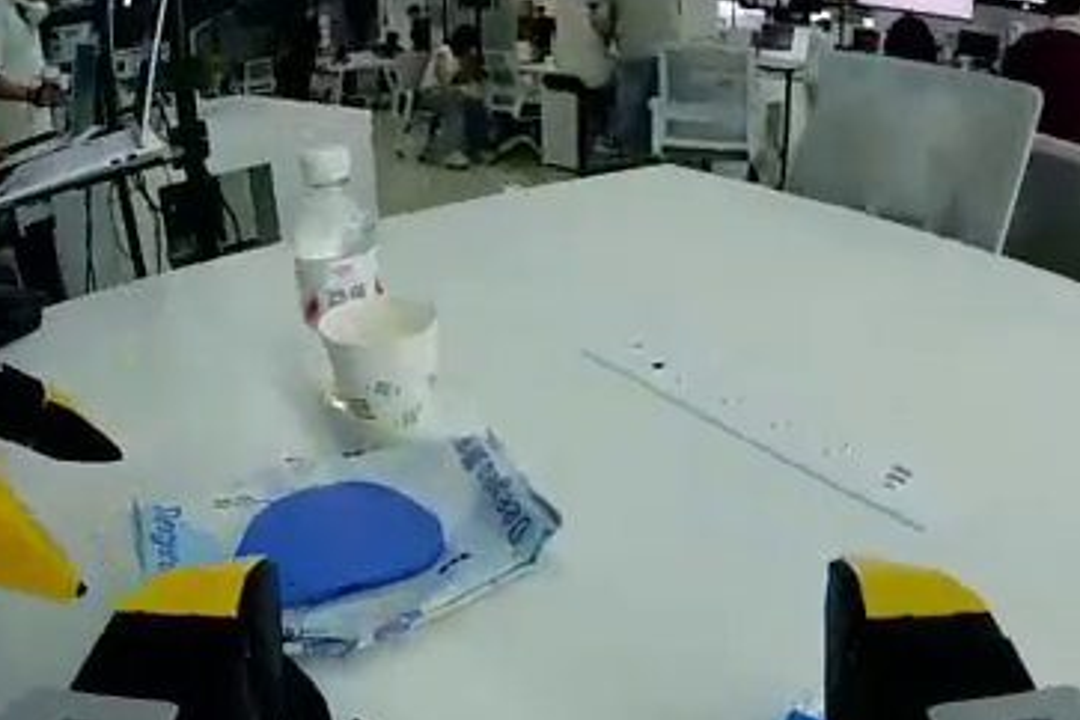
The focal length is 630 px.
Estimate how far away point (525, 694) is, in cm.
22.8
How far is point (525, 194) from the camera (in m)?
0.978
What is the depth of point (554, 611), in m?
0.271
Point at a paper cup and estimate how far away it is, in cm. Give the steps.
Location: (376, 394)
Endpoints: (331, 362), (435, 362)
Apparent span = 435 - 331 = 104 px
Physical span ~ 6.3 cm
Depth = focal length * physical span / apparent span = 630 * 6.3 / 104 = 38.2 cm
